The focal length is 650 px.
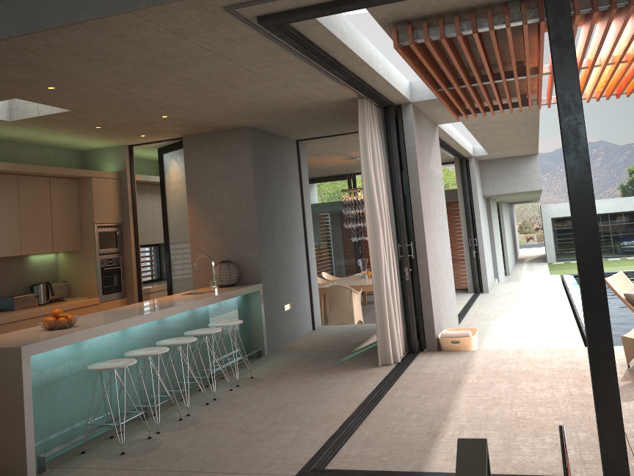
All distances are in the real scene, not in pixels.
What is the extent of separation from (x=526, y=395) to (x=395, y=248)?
103 inches

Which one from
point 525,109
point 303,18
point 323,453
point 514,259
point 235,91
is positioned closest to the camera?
point 303,18

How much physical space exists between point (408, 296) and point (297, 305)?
2367 mm

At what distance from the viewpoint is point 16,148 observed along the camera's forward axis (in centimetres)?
813

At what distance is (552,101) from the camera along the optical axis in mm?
7786

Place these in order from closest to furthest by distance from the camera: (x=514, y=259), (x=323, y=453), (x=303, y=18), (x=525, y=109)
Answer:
(x=303, y=18)
(x=323, y=453)
(x=525, y=109)
(x=514, y=259)

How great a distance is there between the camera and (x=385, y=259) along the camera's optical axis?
726 centimetres

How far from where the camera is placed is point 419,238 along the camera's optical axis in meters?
7.78

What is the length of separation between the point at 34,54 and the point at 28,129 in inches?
119

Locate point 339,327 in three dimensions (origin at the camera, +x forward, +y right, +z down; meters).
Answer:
(10.21, 0.35, 1.37)

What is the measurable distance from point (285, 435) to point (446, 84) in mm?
3554

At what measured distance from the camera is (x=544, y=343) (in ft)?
30.0

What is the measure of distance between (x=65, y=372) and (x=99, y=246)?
3653mm

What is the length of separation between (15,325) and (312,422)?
12.4 ft

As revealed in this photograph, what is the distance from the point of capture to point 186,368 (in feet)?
22.6

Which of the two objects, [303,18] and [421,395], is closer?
[303,18]

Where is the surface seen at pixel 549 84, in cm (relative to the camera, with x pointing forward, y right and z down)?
(654, 240, -158)

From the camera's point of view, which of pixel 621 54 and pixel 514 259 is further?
pixel 514 259

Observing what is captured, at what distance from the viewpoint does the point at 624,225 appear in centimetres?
3032

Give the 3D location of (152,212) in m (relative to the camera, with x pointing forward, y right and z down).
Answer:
(10.23, -2.59, -0.40)

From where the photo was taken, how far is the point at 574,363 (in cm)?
656

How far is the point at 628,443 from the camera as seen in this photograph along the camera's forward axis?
4290 mm

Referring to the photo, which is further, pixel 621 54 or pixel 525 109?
pixel 525 109
